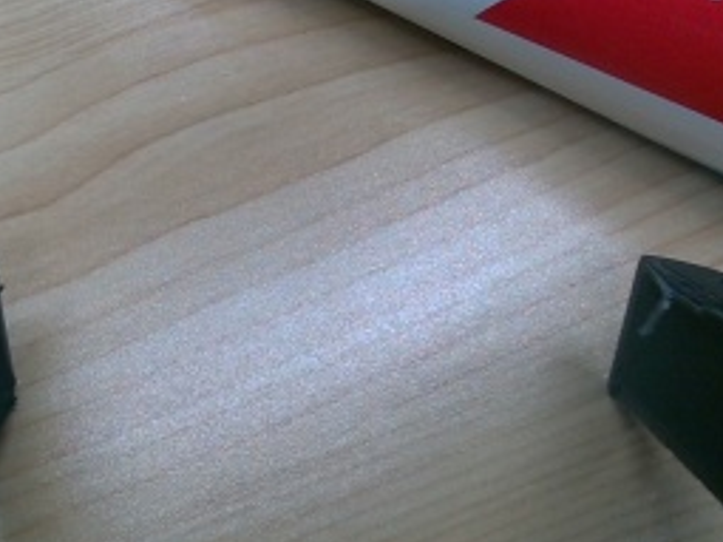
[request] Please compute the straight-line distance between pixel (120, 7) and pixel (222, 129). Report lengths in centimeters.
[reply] Roughly 3.8 centimeters in a straight line.
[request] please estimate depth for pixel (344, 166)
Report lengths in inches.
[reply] Around 4.6 inches.
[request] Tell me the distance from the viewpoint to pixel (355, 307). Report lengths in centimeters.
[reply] Estimated at 10.5 centimeters.
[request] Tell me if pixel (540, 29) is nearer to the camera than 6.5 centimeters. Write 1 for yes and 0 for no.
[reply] 0
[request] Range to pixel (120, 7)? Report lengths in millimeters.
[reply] Close to 124 millimeters.
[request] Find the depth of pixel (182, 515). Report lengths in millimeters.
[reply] Roughly 88 millimeters from the viewpoint.
